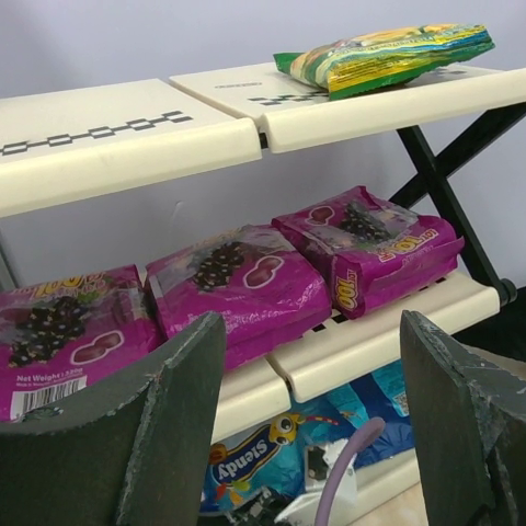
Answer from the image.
If the two vertical halves of the frame changed places, would the part of the green-yellow candy bag near (374, 60) be found to the right of the centre line?

no

What sign is the purple bag near (380, 249)'s horizontal offset from centre if leftward counts as positive, positive or negative?

negative

If the camera had to face the green-yellow candy bag near (374, 60) squarely, which way would it rotate, left or right?

right

Which side of the frame should the arm head for if it wants to avoid the purple bag near (380, 249): right or left?

left

